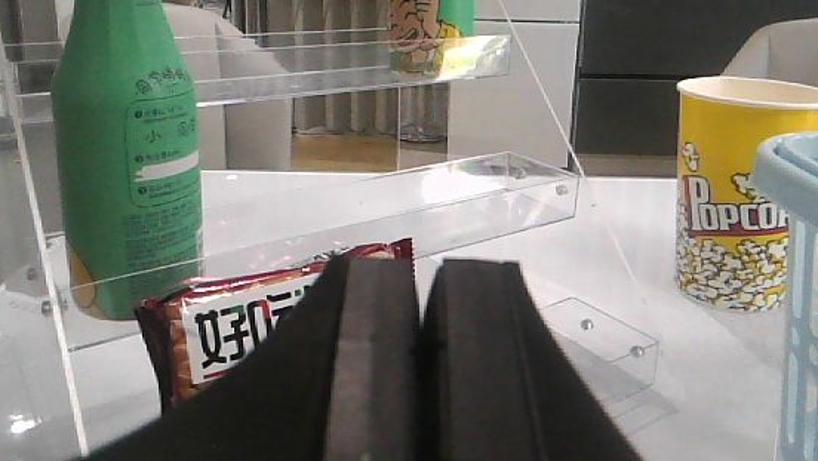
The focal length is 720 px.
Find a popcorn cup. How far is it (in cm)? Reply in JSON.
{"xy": [731, 230], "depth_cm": 57.7}
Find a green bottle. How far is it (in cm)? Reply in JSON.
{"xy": [122, 85], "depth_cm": 33.2}
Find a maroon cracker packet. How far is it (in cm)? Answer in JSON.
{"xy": [205, 326], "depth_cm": 32.6}
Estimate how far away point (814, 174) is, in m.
0.334
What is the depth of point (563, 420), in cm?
7.5
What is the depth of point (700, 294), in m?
0.609
